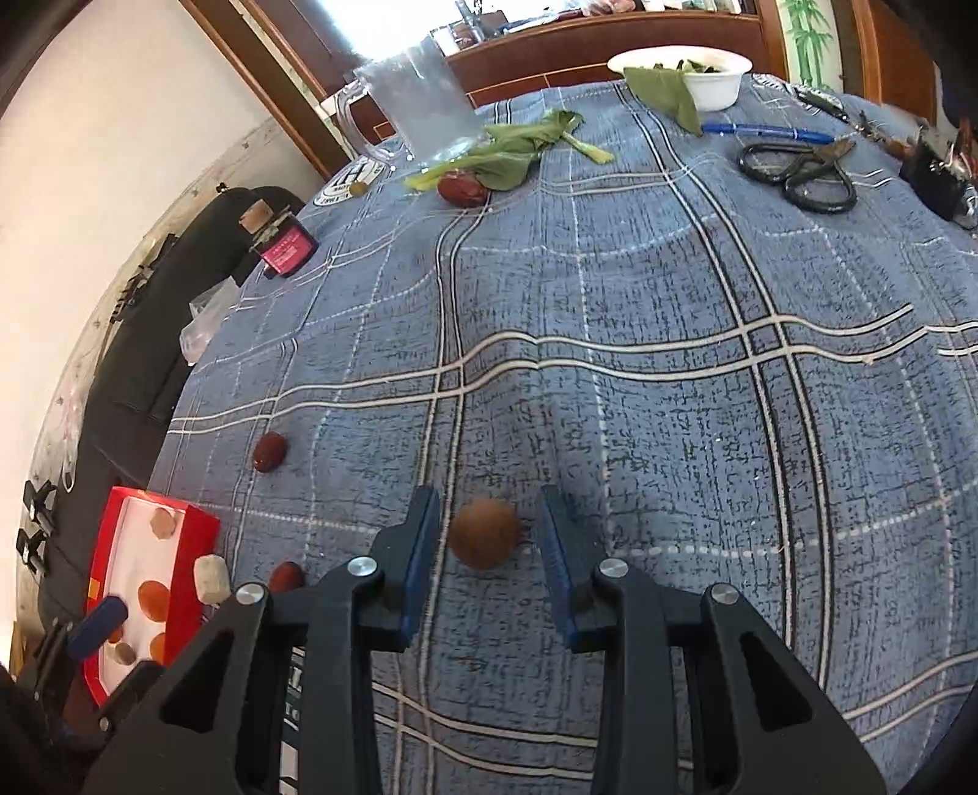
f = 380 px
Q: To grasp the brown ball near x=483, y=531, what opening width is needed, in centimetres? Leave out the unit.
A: 2.3
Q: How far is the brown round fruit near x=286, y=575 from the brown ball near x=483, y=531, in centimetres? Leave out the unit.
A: 10.9
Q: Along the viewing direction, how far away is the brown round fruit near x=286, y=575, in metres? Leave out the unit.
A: 0.152
